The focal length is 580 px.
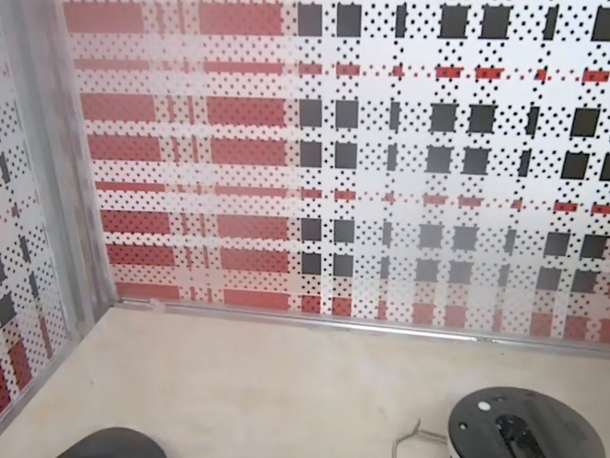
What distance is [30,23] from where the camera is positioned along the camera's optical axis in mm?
465

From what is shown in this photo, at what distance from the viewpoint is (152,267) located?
58.0 centimetres

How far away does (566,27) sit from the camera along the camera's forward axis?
44.2cm

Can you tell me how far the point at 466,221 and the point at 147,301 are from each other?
0.322 m

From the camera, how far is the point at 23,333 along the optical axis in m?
0.508

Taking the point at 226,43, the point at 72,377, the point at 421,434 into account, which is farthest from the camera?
the point at 226,43

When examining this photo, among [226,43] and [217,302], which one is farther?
[217,302]

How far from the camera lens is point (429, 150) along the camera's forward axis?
49.6 centimetres

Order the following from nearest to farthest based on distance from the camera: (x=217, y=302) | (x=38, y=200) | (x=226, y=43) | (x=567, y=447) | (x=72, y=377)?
(x=567, y=447), (x=72, y=377), (x=226, y=43), (x=38, y=200), (x=217, y=302)

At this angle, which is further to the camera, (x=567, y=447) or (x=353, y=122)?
(x=353, y=122)

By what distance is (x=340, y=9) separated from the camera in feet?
1.509

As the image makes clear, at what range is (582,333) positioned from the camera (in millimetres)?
539

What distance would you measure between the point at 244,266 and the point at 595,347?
13.26 inches

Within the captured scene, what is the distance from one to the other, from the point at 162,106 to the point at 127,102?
3.2 cm

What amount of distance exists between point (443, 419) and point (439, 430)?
0.040ft

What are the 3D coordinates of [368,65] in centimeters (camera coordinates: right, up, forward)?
(5.1, 11.9, 47.5)

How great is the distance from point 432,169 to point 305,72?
13.1 cm

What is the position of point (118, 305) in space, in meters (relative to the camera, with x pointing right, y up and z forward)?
(-0.185, -0.073, 0.572)

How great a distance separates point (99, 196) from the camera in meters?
0.554

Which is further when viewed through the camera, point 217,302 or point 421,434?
point 217,302

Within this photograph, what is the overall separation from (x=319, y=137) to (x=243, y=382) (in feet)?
0.666

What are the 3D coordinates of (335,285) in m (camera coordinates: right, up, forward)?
(0.031, -0.053, 0.560)

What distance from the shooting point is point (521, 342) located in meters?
0.529
